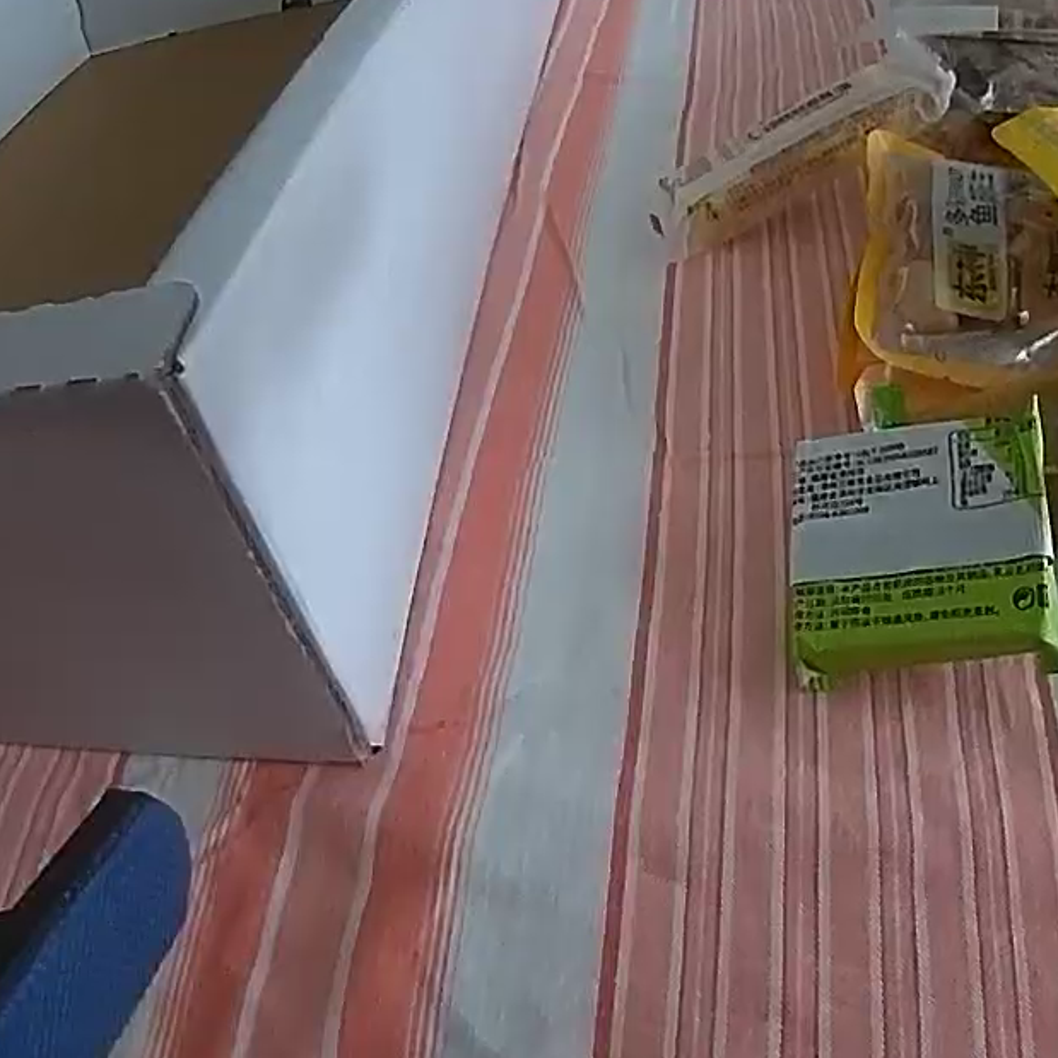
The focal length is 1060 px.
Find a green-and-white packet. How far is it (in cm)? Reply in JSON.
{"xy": [923, 563], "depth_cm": 20.0}
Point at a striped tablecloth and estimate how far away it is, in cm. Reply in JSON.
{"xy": [616, 1033], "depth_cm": 16.1}
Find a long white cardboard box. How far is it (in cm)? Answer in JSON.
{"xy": [342, 281], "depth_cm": 19.8}
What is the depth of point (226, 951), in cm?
17.7
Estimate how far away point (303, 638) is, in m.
0.175
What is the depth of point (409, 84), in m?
0.242
